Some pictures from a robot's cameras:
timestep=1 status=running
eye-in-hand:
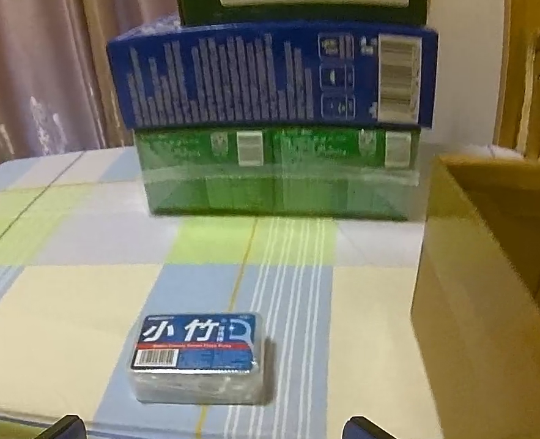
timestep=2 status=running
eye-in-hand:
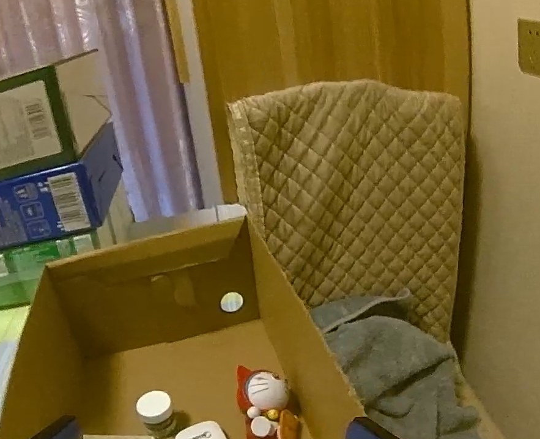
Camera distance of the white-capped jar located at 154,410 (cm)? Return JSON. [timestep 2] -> {"estimate_cm": 35.5}
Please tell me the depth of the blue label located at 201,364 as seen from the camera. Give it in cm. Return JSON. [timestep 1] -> {"estimate_cm": 25.4}
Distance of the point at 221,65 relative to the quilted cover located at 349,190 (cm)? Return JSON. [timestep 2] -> {"estimate_cm": 29.2}
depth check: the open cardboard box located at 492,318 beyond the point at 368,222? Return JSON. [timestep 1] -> {"estimate": false}
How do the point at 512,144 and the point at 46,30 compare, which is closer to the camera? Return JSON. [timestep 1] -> {"estimate": "point at 512,144"}
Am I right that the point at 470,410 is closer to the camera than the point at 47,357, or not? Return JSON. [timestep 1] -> {"estimate": true}
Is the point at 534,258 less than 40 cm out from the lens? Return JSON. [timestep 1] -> {"estimate": true}
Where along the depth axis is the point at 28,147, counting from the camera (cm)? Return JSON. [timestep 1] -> {"estimate_cm": 151.1}
